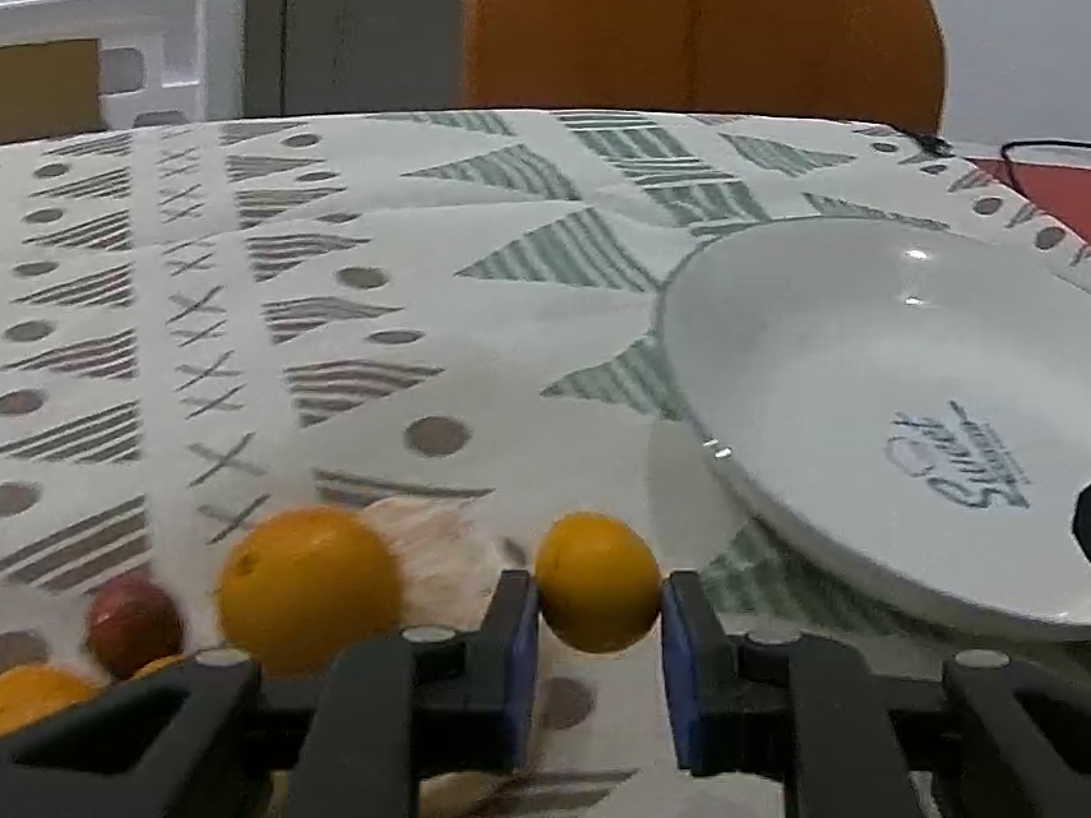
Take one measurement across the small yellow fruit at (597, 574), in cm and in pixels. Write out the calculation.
Physical size ≈ 2.2 cm
Endpoints: (597, 514), (597, 652)
Apparent size = 652 - 514 = 138 px
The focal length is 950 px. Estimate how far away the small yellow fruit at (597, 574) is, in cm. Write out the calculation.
Distance = focal length · physical size / apparent size = 950 · 2.2 / 138 = 15.1 cm
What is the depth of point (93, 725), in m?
0.080
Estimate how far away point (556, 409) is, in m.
0.286
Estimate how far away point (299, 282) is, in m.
0.330
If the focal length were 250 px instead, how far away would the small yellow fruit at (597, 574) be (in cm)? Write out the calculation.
Distance = focal length · physical size / apparent size = 250 · 2.2 / 138 = 4.0 cm
